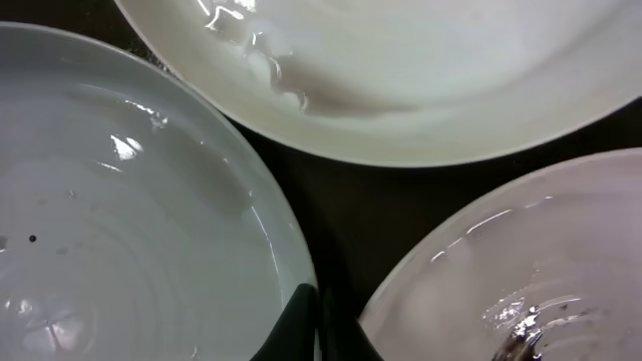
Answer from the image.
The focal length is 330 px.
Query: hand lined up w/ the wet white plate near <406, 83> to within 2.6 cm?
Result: No.
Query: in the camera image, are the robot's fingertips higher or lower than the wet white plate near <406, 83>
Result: Lower.
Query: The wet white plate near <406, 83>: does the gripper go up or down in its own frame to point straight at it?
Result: Up.
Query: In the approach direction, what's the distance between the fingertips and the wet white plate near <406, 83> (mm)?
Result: Approximately 34 mm.
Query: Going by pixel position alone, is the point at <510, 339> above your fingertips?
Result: No.
